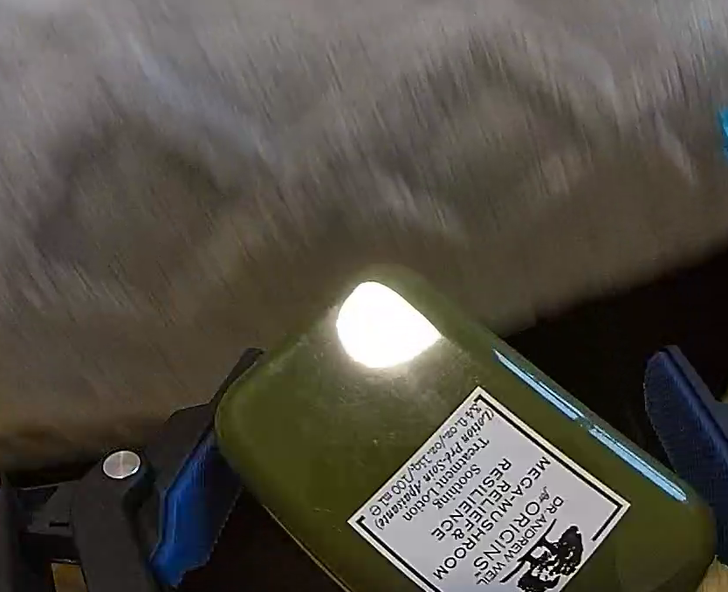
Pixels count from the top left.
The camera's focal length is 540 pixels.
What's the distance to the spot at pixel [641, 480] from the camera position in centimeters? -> 6.9
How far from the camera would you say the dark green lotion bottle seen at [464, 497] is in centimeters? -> 7.3
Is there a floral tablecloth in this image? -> No
